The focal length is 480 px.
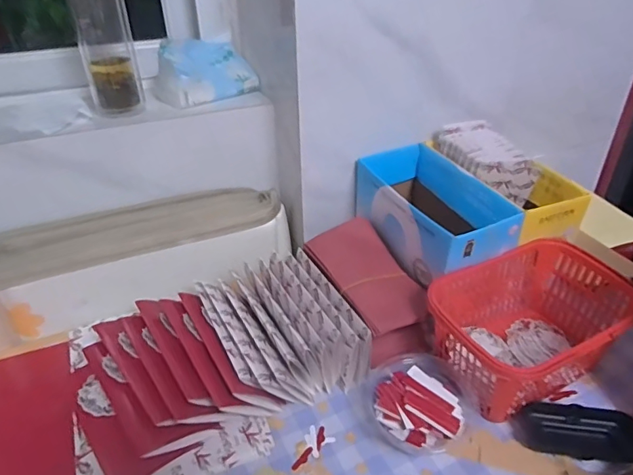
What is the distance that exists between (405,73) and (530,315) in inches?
14.69

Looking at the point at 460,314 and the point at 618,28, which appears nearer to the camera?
the point at 460,314

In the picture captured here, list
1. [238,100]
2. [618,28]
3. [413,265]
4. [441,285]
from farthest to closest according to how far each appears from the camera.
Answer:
[618,28]
[238,100]
[413,265]
[441,285]

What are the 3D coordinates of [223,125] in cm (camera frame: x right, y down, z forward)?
(-13.5, -16.5, 70.7)

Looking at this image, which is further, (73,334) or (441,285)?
(73,334)

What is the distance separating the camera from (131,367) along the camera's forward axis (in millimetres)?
532

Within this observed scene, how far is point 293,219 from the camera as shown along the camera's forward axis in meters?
0.767

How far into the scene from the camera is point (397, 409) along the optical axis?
500 millimetres

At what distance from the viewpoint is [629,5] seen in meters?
0.884

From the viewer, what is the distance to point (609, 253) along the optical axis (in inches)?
29.17

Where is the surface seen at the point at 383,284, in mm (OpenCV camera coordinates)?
(82, 55, 579)

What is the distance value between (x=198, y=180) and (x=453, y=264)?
39.5 centimetres

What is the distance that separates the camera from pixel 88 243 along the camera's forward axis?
1.982 feet

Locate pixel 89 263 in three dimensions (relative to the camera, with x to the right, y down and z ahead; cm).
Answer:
(-26.6, 2.9, 58.1)

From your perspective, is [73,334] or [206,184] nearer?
[73,334]

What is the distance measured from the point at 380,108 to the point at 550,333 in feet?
1.219

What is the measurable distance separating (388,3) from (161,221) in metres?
0.406

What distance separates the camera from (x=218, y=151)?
2.363 ft

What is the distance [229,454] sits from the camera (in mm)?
498

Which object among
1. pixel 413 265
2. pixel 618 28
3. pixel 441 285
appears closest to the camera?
pixel 441 285

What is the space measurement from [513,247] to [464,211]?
0.084 meters

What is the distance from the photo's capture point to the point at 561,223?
59.4 cm

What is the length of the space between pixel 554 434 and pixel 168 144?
0.598 metres
